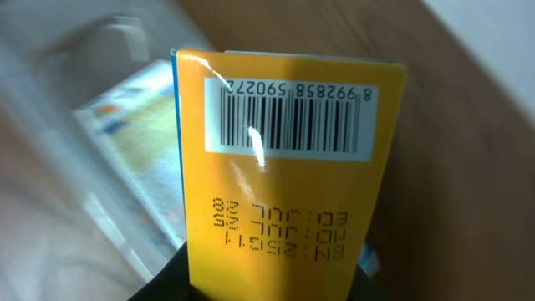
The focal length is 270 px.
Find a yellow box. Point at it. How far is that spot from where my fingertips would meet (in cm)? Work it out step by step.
Where the fingertips would meet: pixel (264, 249), depth ≈ 9.5 cm
Yellow box: pixel (288, 116), depth ≈ 5.2 cm
Ahead = object depth - fingertip depth = 5.2 - 9.5 = -4.3 cm
Right of the fingertips ≈ 0.5 cm
Down from the fingertips ≈ -4.1 cm
Total distance = sqrt(ahead^2 + right^2 + down^2) = sqrt((-4.3)^2 + 0.5^2 + (-4.1)^2) = 6.0 cm
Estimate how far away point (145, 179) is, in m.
0.27
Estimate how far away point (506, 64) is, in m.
0.38
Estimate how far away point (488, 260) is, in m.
0.34
